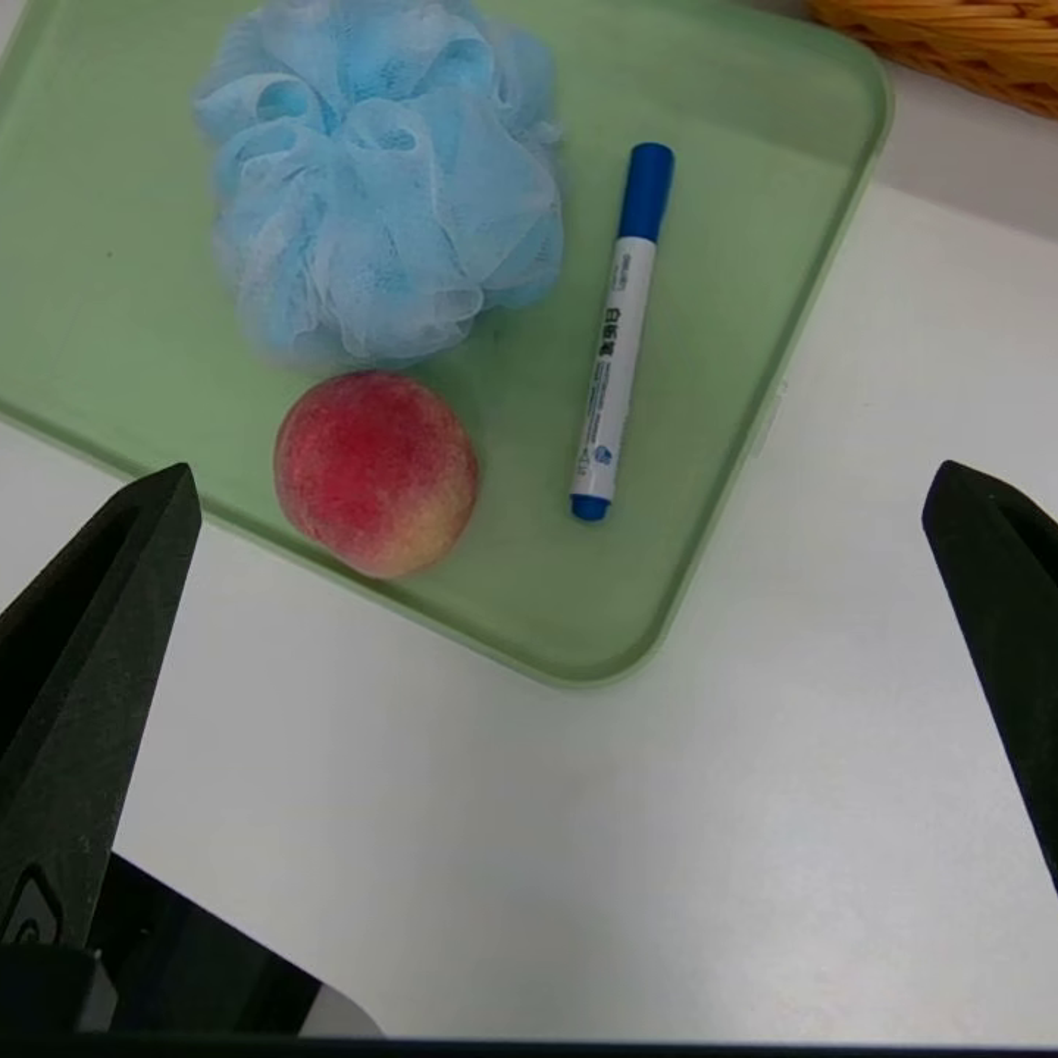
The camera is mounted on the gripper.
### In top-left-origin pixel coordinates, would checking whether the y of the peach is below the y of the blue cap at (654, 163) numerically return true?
No

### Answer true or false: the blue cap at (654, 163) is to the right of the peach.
True

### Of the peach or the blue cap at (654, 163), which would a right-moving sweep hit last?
The blue cap

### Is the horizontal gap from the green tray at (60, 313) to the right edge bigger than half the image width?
Yes

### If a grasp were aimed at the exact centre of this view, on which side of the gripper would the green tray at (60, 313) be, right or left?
Left

